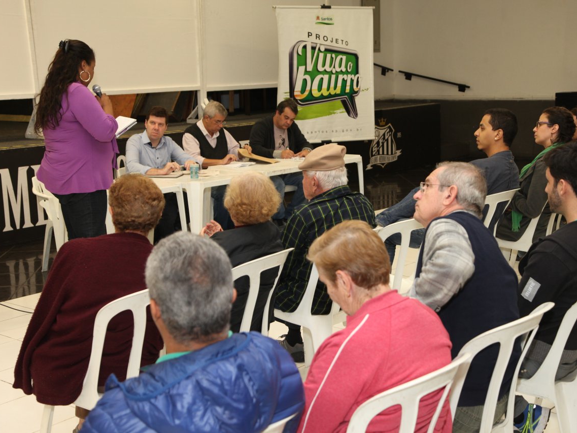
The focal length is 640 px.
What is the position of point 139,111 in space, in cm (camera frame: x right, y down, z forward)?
(-192, -135, 826)

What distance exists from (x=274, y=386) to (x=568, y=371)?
144cm

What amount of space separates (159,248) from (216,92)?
743cm

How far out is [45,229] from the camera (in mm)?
5951

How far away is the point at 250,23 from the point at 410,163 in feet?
11.3

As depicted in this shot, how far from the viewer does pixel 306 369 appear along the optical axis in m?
3.25

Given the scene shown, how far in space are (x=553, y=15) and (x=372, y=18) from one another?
3.97 metres

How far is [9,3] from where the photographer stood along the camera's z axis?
5753 millimetres

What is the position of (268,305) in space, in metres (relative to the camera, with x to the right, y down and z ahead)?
(-0.08, 0.37, 2.62)

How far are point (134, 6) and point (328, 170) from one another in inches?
178

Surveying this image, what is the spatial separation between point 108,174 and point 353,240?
2.54m

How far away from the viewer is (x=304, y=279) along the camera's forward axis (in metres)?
2.84

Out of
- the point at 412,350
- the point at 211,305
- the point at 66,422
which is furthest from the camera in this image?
the point at 66,422

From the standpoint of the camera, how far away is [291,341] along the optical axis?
3463mm

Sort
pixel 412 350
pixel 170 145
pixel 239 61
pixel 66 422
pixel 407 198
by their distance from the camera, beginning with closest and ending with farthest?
pixel 412 350, pixel 66 422, pixel 407 198, pixel 170 145, pixel 239 61

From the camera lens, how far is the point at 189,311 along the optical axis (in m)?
1.27

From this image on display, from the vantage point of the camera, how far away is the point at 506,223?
394 centimetres

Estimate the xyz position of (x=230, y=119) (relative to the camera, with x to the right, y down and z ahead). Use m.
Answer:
(-0.74, -1.24, 8.20)

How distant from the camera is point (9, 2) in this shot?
18.9 ft

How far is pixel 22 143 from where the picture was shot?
5916 millimetres

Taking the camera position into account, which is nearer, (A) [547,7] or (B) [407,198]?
(B) [407,198]

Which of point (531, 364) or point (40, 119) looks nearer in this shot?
point (531, 364)
